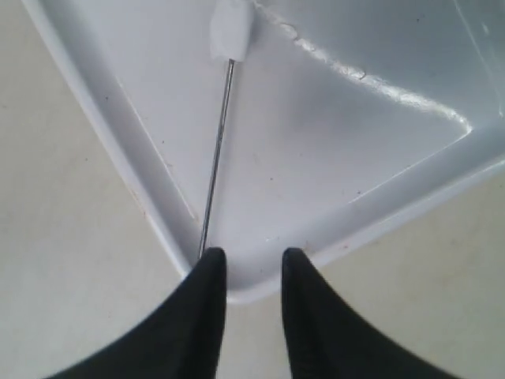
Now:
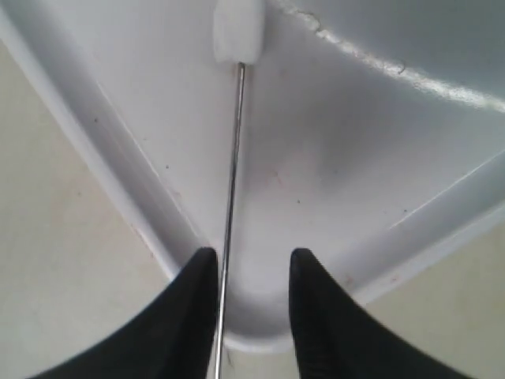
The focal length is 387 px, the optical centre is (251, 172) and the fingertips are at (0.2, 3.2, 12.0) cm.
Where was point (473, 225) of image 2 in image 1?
[413, 207]
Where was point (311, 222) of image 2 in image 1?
[280, 197]
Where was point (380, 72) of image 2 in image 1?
[345, 77]
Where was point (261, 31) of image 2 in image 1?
[249, 35]
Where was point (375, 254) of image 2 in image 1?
[331, 226]
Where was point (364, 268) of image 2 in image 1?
[321, 236]
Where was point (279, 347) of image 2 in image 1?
[252, 297]
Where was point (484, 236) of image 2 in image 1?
[423, 218]
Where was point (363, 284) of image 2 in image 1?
[320, 249]
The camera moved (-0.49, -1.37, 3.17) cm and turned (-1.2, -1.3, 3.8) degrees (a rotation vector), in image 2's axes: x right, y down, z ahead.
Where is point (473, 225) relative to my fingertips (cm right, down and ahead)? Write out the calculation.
Match in image 1: (413, 207)
Lens distortion: small
With the camera's turn undone = (413, 207) rotated by (1.2, 1.3, -3.8) degrees = (425, 188)
Disparity in x = 425 − 473 = -48 px
Pixels from centre = 425 − 251 = 174 px
Depth = (focal length × move right − pixels from centre × move ahead) ÷ disparity = (387 × (-0.49) − 174 × 3.17) ÷ (-48) = (-189.63 − 551.58) ÷ (-48) = -741.21 ÷ (-48) = 15.4 cm
Right of the camera = (x − centre x) × depth ÷ focal length = (473 − 251) × 15.4 ÷ 387 = 8.8 cm
Down from the camera = (y − centre y) × depth ÷ focal length = (225 − 172) × 15.4 ÷ 387 = 2.1 cm
From the fingertips = (right, down, depth) − fingertips = (8.8, 2.1, 15.4) − (0.2, 3.2, 12.0) = (8.6, -1.1, 3.4) cm
Between the fingers? no
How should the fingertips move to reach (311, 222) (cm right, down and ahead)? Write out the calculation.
Match in image 1: (280, 197)
Lens distortion: small
With the camera's turn undone = (280, 197) rotated by (1.2, 1.3, -3.8) degrees = (290, 187)
Disparity in y = 187 − 222 = -35 px
Pixels from centre = 187 − 172 = 15 px
Depth = (focal length × move down − pixels from centre × move ahead) ÷ disparity = (387 × (-1.37) − 15 × 3.17) ÷ (-35) = (-530.19 − 47.55) ÷ (-35) = -577.74 ÷ (-35) = 16.5 cm
Right of the camera = (x − centre x) × depth ÷ focal length = (311 − 251) × 16.5 ÷ 387 = 2.6 cm
Down from the camera = (y − centre y) × depth ÷ focal length = (222 − 172) × 16.5 ÷ 387 = 2.1 cm
From the fingertips = (right, down, depth) − fingertips = (2.6, 2.1, 16.5) − (0.2, 3.2, 12.0) = (2.4, -1.1, 4.5) cm
Between the fingers? no
